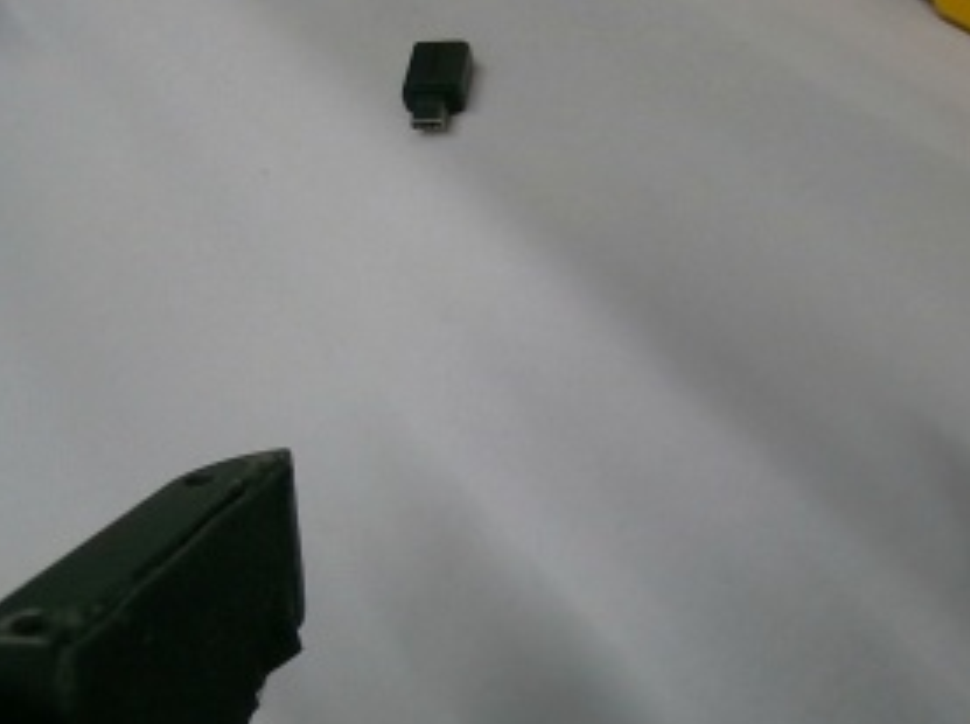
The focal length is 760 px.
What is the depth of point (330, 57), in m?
0.200
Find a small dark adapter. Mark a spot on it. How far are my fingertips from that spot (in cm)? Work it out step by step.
Where the fingertips would meet: at (654, 460), depth ≈ 11.2 cm
Small dark adapter: at (439, 78), depth ≈ 18.1 cm
Ahead = object depth − fingertip depth = 18.1 − 11.2 = 6.9 cm
Right of the fingertips ≈ -4.6 cm
Down from the fingertips ≈ -8.7 cm
Straight-line distance = √(ahead² + right² + down²) = √(6.9² + (-4.6)² + (-8.7)²) = 12.0 cm
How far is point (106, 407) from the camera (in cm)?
15.1
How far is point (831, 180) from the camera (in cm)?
16.8
